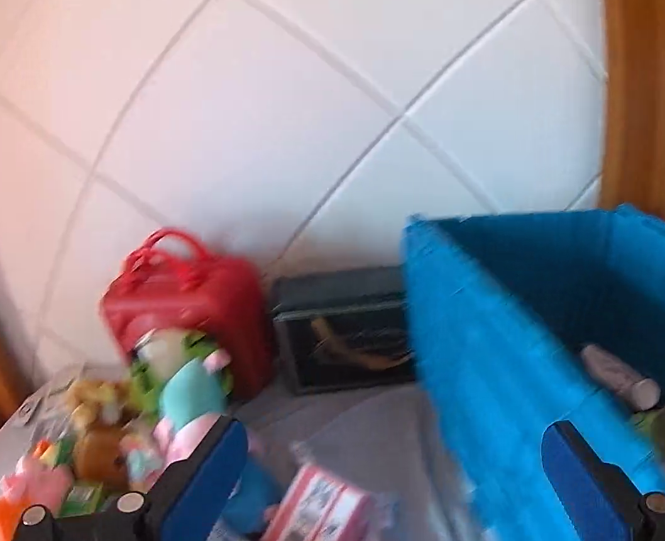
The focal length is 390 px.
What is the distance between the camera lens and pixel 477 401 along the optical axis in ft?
0.983

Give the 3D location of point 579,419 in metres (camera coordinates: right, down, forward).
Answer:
(0.135, 0.081, 0.170)

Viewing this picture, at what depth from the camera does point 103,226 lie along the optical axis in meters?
0.678

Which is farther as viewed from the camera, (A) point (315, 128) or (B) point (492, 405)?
(A) point (315, 128)

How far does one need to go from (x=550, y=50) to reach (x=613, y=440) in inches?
30.20

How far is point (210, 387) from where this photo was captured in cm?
43.9

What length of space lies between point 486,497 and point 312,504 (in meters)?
0.189

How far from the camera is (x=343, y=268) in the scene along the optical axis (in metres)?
0.761

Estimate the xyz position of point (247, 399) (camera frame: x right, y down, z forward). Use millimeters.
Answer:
(-151, 217, 630)

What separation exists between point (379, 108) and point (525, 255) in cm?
35.7

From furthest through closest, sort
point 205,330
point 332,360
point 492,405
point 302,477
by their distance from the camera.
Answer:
1. point 332,360
2. point 205,330
3. point 302,477
4. point 492,405

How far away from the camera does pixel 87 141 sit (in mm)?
610

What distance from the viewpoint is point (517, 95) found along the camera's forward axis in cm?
64.3

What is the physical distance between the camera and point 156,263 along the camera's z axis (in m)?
0.635

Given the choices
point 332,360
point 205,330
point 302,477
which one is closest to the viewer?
point 302,477

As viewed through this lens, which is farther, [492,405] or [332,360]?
[332,360]

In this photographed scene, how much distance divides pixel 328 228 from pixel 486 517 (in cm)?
55.7

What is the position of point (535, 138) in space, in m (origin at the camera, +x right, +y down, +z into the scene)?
(0.401, -0.282, 0.679)

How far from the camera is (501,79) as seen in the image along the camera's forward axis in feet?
2.065

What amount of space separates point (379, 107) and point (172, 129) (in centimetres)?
37.2

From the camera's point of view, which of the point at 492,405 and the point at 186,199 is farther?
the point at 186,199

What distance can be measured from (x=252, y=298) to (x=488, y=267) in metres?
0.361

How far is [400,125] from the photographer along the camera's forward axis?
2.167 feet
